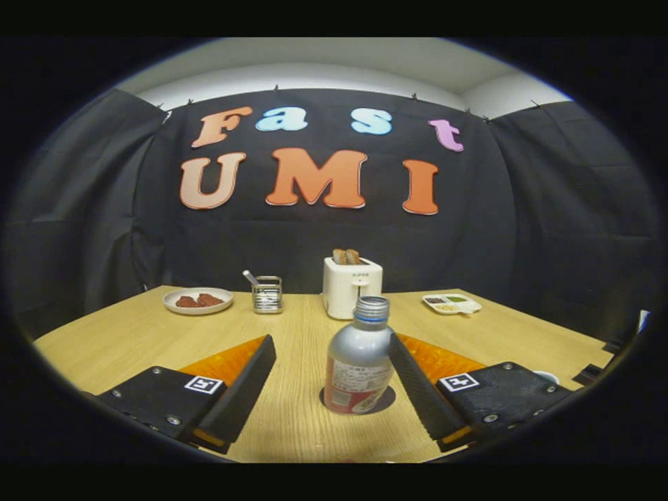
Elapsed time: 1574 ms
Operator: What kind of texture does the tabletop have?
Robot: Light wood grain
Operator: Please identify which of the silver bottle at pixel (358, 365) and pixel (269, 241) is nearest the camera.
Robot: The silver bottle at pixel (358, 365).
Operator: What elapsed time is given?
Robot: The elapsed time given is 1574 ms.
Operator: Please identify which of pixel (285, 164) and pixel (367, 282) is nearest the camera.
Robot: Pixel (367, 282).
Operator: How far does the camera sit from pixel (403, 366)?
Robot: 108 millimetres.
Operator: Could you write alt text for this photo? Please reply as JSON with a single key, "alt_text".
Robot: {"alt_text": "Fisheye view of a gripper's two jaws on either side of a bottle on a wooden table, with a white toaster, a plate of food and colorful letters on a black curtain behind."}
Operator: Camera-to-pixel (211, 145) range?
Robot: 678 millimetres.
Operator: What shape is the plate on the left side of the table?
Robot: Round
